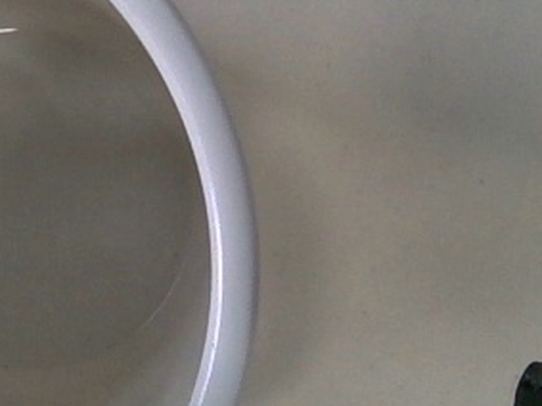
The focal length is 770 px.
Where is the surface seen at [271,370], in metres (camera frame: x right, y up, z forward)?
(0.000, -0.036, 0.166)

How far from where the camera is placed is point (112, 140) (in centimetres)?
16.2

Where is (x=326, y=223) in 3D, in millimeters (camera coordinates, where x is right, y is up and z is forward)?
(11, -4, 166)

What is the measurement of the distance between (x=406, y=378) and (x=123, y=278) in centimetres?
6.4

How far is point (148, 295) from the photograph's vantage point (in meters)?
0.163

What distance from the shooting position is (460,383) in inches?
6.64

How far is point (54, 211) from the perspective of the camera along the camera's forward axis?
161 mm

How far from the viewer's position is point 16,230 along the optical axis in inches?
6.33

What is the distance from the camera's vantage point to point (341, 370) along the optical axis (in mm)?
167

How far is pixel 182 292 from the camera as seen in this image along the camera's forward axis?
0.163m

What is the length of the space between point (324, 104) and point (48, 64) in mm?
60

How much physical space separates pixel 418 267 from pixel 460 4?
0.055 meters

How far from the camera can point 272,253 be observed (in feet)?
0.543

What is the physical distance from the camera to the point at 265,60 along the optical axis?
164mm

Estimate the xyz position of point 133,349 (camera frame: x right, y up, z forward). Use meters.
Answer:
(-0.030, -0.032, 0.161)

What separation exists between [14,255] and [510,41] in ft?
0.373
